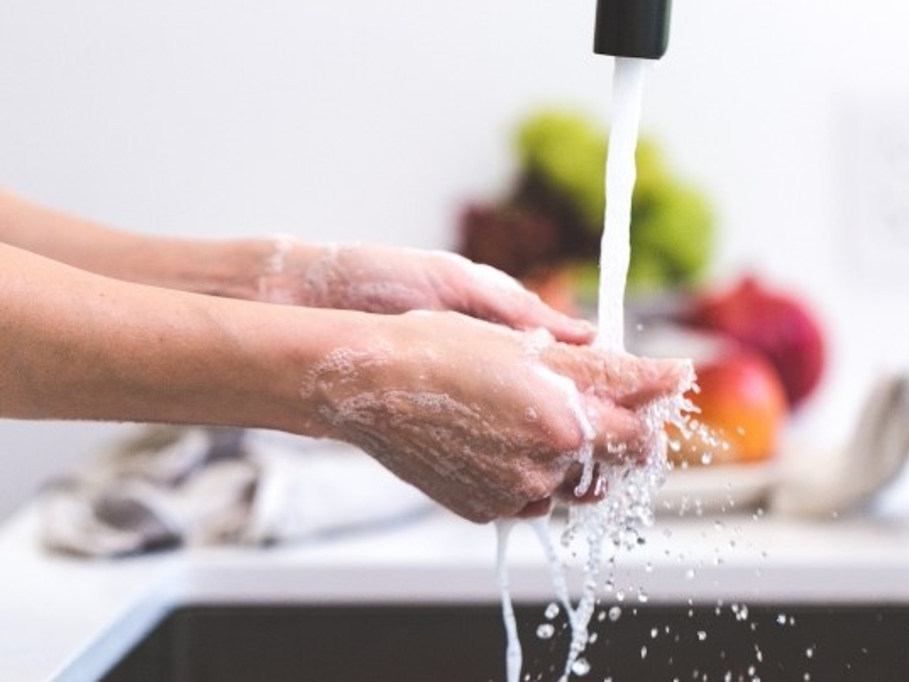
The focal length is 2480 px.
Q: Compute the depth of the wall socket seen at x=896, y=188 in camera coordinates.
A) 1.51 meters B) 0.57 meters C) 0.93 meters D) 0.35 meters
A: A
